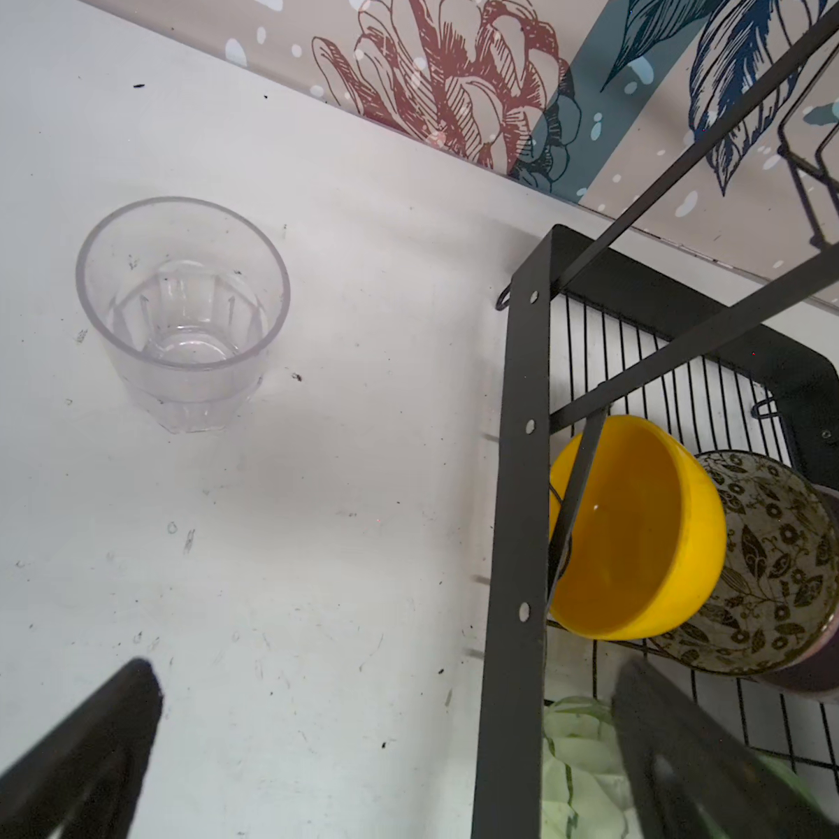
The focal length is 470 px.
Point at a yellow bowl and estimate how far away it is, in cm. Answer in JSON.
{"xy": [649, 528], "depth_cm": 25.2}
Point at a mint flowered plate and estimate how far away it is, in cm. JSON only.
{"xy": [770, 616], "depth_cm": 26.8}
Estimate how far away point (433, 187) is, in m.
0.419
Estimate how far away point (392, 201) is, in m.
0.393
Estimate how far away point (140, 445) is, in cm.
25.3
